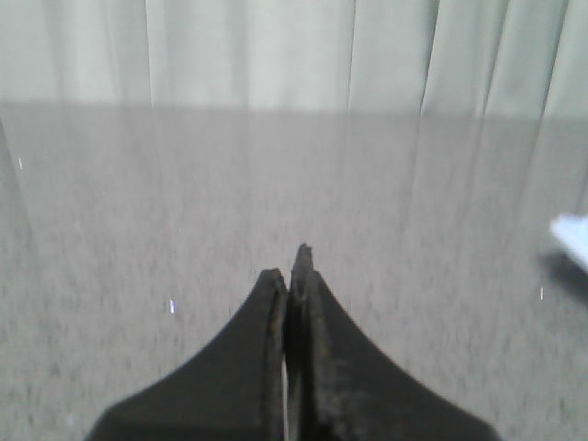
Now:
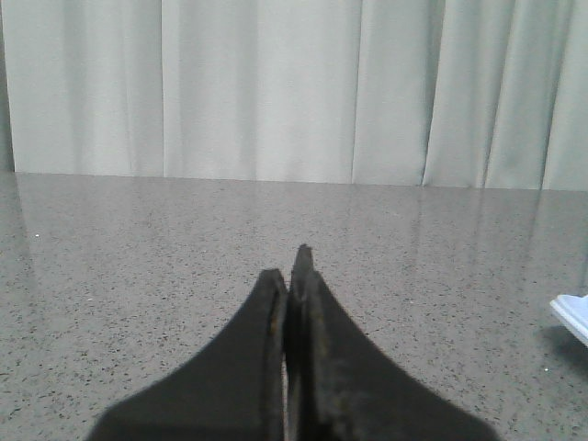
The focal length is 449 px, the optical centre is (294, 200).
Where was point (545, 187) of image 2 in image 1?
[547, 113]
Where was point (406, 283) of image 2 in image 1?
[403, 211]
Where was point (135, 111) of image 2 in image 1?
[117, 35]
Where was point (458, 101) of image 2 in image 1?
[462, 20]
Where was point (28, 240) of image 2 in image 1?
[15, 172]
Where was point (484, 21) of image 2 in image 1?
out of view
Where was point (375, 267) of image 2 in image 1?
[371, 196]
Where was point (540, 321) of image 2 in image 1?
[537, 244]
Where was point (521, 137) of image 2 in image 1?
[525, 59]
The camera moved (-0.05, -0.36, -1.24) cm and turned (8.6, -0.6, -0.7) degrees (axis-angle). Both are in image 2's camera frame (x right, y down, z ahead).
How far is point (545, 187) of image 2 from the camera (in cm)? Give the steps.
Same point in image 1: (547, 113)
Lens distortion: small
Without the rotation = (547, 113) rotated by (-8.6, 0.6, 0.7) degrees = (549, 184)
Disparity in x = 549 - 545 = 4 px, too small to triangulate
Estimated depth ~ 74.9 cm
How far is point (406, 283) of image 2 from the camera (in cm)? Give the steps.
Same point in image 1: (403, 211)
Lens distortion: small
Without the rotation = (403, 211) rotated by (-8.6, 0.6, 0.7) degrees = (409, 281)
Disparity in x = 409 - 406 = 3 px, too small to triangulate
Estimated depth ~ 39.7 cm
